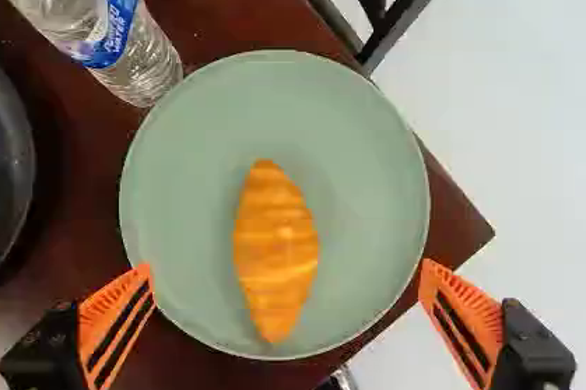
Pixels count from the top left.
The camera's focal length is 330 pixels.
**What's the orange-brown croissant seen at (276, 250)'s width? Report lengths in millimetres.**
Looks like 64 millimetres.

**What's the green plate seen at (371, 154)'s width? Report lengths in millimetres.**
Looks like 256 millimetres.

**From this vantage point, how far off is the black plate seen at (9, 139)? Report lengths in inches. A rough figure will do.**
Depth: 11 inches.

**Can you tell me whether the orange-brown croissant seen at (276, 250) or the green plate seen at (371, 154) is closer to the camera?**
the orange-brown croissant

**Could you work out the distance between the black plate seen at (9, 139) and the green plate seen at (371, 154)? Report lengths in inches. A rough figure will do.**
Around 12 inches.

